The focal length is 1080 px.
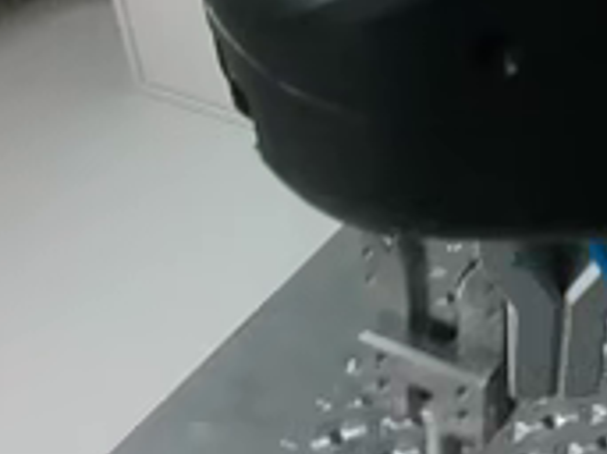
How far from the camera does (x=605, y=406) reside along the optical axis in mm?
356

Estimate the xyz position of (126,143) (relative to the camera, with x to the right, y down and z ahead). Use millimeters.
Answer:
(-274, -129, 1784)

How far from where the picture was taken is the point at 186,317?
1458 millimetres

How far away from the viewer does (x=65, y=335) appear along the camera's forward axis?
1.462 m

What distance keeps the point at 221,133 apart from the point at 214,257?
0.304m

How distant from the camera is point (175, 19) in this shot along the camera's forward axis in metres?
1.731

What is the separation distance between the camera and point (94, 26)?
6.845 feet

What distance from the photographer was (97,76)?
1952mm

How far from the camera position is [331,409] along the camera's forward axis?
1.210ft

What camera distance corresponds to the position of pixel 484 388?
0.207m

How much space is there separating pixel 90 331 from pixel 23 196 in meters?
0.329

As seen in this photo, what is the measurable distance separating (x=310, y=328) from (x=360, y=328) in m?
0.018

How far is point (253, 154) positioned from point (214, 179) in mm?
80

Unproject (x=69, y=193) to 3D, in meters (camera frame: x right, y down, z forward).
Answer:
(-0.344, -0.047, 1.698)

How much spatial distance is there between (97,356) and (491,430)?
1.250m

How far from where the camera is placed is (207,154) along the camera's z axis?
5.703 feet

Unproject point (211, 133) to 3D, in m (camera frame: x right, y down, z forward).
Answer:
(-0.144, -0.148, 1.784)
